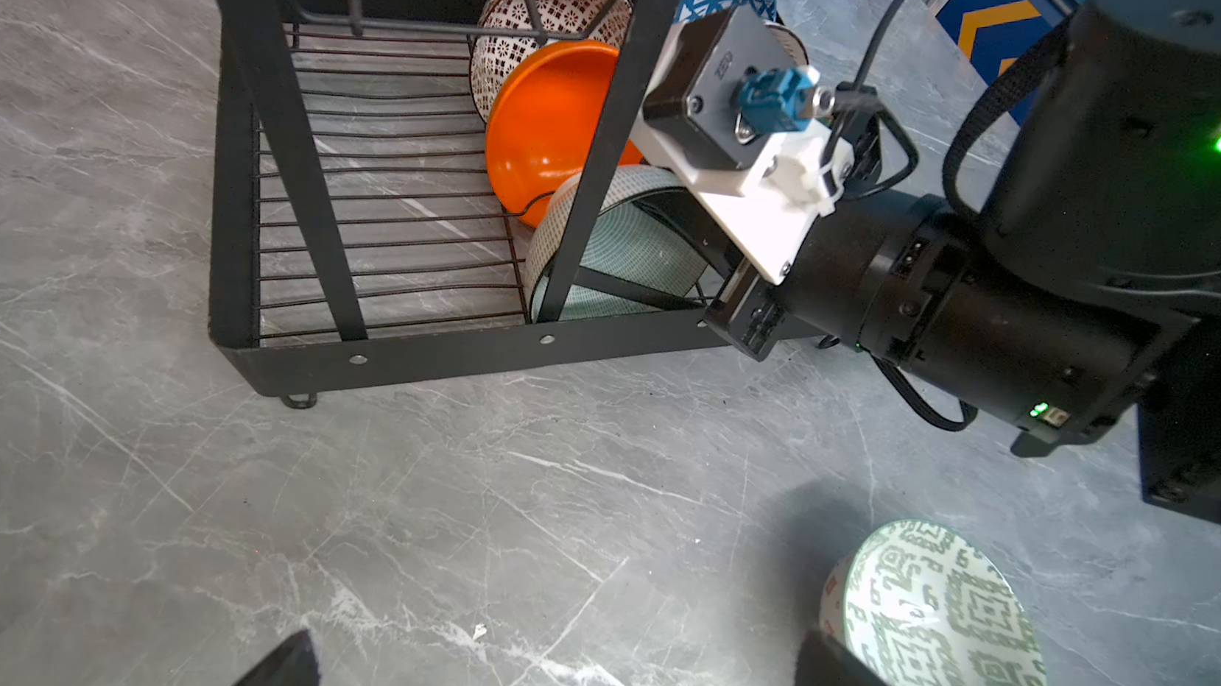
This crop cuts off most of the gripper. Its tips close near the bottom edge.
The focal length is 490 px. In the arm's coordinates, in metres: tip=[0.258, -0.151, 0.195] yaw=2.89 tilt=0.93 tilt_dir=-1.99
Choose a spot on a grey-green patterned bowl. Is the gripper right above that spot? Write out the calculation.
Grey-green patterned bowl: pixel (919, 606)
Going straight down, the gripper lands at: (478, 643)
Gap right in the picture ~ 0.264 m
Gap up in the picture ~ 0.015 m
Picture right, in the arm's axes = (cos(yaw), sin(yaw)) = (cos(2.89), sin(2.89)) = (-0.969, 0.249)
Picture up, in the arm's axes = (-sin(yaw), cos(yaw)) = (-0.249, -0.969)
Move = gap right * picture right + gap up * picture up = 0.264 * (-0.969, 0.249) + 0.015 * (-0.249, -0.969) = (-0.260, 0.051) m
Target = tip + move = (0.258, -0.151) + (-0.260, 0.051) = (-0.002, -0.100) m
Distance to move = sqrt((-0.260)**2 + 0.051**2) = 0.265 m
Lined up (within 0.02 m)? 0.265 >= 0.02, so no
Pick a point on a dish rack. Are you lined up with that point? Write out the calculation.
Dish rack: pixel (369, 244)
Going straight down, the gripper lands at: (478, 643)
Gap right in the picture ~ -0.086 m
Gap up in the picture ~ 0.222 m
Picture right, in the arm's axes = (cos(yaw), sin(yaw)) = (cos(2.89), sin(2.89)) = (-0.969, 0.249)
Picture up, in the arm's axes = (-sin(yaw), cos(yaw)) = (-0.249, -0.969)
Move = gap right * picture right + gap up * picture up = -0.086 * (-0.969, 0.249) + 0.222 * (-0.249, -0.969) = (0.028, -0.237) m
Target = tip + move = (0.258, -0.151) + (0.028, -0.237) = (0.286, -0.388) m
Distance to move = sqrt(0.028**2 + (-0.237)**2) = 0.239 m
Lined up (within 0.02 m)? 0.239 >= 0.02, so no
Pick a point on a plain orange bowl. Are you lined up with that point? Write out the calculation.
Plain orange bowl: pixel (551, 97)
Going straight down, the gripper lands at: (478, 643)
Gap right in the picture ~ 0.020 m
Gap up in the picture ~ 0.283 m
Picture right, in the arm's axes = (cos(yaw), sin(yaw)) = (cos(2.89), sin(2.89)) = (-0.969, 0.249)
Picture up, in the arm's axes = (-sin(yaw), cos(yaw)) = (-0.249, -0.969)
Move = gap right * picture right + gap up * picture up = 0.020 * (-0.969, 0.249) + 0.283 * (-0.249, -0.969) = (-0.090, -0.269) m
Target = tip + move = (0.258, -0.151) + (-0.090, -0.269) = (0.168, -0.420) m
Distance to move = sqrt((-0.090)**2 + (-0.269)**2) = 0.284 m
Lined up (within 0.02 m)? 0.284 >= 0.02, so no
